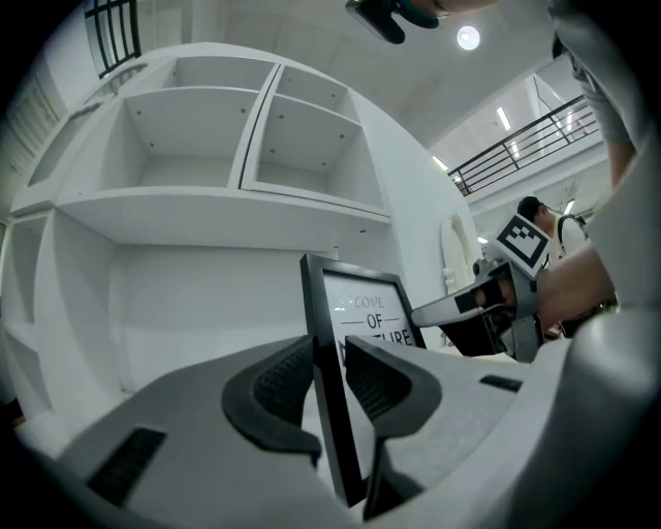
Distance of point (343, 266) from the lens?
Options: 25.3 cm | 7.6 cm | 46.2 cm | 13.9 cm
13.9 cm
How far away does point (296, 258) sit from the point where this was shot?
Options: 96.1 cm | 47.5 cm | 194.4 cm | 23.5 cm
47.5 cm
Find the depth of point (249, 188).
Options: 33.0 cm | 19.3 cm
19.3 cm
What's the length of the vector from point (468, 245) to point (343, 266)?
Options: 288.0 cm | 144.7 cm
144.7 cm
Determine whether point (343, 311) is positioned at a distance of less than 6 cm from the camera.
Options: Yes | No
No
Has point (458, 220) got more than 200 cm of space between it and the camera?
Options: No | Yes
No
